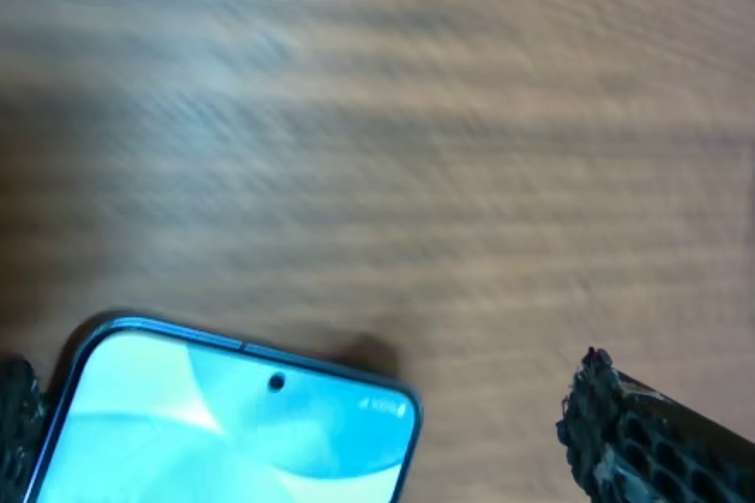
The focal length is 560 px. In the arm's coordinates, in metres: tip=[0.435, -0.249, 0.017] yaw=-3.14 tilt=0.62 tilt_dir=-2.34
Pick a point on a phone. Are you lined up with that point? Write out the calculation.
Phone: pixel (203, 418)
Spot straight below the gripper: (263, 357)
Gap right in the image ≈ -0.012 m
Gap up in the image ≈ -0.011 m
Image right, in the arm's axes = (cos(yaw), sin(yaw)) = (cos(-3.14), sin(-3.14)) = (-1.000, -0.002)
Image up, in the arm's axes = (-sin(yaw), cos(yaw)) = (0.002, -1.000)
Move = gap right * image right + gap up * image up = -0.012 * (-1.000, -0.002) + (-0.011) * (0.002, -1.000) = (0.012, 0.011) m
Target = tip + move = (0.435, -0.249) + (0.012, 0.011) = (0.447, -0.238) m
Distance to move = sqrt(0.012^2 + 0.011^2) = 0.016 m
Lined up (within 0.02 m)? 0.016 < 0.02, so yes
